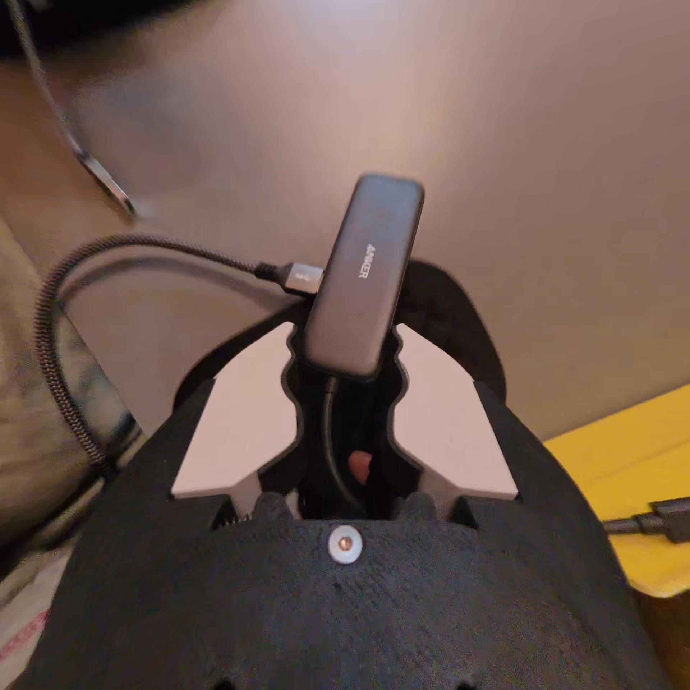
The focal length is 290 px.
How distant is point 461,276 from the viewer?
0.183 m

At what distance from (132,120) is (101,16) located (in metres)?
0.051

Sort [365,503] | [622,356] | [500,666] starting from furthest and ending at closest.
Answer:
[622,356]
[365,503]
[500,666]

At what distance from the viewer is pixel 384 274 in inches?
5.71

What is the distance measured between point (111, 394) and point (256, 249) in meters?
0.134

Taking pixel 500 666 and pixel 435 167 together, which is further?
pixel 435 167

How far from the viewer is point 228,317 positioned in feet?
0.557

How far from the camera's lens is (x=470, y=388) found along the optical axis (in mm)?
90

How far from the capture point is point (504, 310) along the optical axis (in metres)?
0.186

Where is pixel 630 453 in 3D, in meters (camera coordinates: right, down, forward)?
(0.145, 0.055, 0.147)

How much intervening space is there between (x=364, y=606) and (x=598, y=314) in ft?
0.753

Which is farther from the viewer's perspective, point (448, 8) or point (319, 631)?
point (448, 8)

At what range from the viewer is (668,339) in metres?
0.196

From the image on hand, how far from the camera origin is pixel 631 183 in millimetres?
192

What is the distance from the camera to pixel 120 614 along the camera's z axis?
0.042 meters

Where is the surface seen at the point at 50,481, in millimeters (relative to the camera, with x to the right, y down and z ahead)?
(-180, 83, 177)

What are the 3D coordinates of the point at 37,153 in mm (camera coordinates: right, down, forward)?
(-168, -104, 158)

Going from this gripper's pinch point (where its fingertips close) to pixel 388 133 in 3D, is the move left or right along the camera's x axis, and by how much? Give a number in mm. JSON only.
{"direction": "right", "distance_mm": 27}

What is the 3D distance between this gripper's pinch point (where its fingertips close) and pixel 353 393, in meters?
0.038

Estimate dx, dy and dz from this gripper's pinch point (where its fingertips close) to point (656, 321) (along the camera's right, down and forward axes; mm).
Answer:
(210, -8, 51)

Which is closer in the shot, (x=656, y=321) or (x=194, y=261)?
(x=194, y=261)

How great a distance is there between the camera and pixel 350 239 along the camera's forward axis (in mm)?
150

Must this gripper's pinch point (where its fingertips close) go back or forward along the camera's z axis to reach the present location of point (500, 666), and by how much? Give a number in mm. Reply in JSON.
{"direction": "back", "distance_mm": 107}

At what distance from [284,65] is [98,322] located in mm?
184

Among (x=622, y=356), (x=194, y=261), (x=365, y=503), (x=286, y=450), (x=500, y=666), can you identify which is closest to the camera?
(x=500, y=666)

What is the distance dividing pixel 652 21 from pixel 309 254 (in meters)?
0.275

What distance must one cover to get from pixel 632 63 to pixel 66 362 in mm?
397
